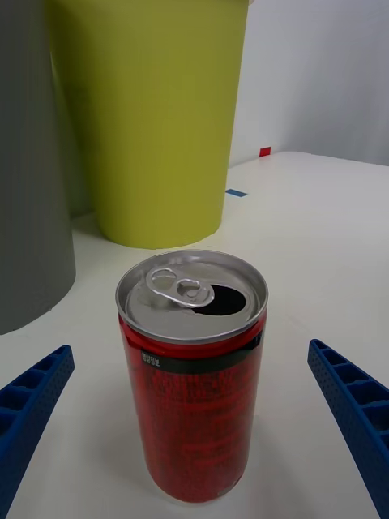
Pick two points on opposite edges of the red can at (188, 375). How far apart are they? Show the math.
Real span ≈ 4.6 cm
Endpoints: (129, 372), (257, 380)
Apparent span = √((257 - 129)² + (380 - 372)²) = 128 px
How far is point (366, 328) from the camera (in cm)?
23.5
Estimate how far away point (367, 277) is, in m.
0.291
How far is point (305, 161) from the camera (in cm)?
65.4
